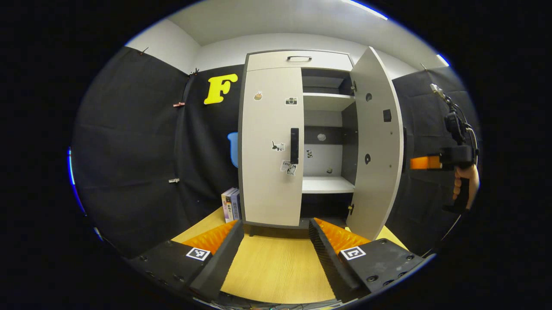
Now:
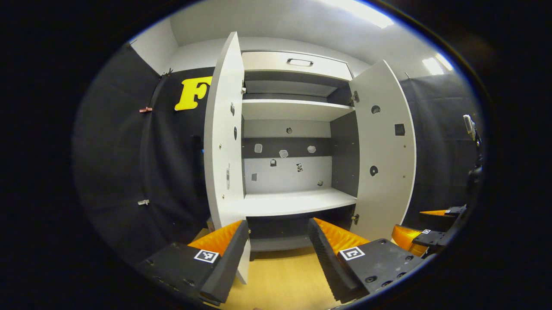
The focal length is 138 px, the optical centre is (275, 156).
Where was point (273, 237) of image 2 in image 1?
hidden
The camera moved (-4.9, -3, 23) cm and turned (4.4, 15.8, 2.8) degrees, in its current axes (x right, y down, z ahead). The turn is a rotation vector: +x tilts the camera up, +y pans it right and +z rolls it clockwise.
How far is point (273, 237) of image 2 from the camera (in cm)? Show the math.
Same point in image 1: hidden, so can't triangulate
Estimated depth ≈ 47.7 cm
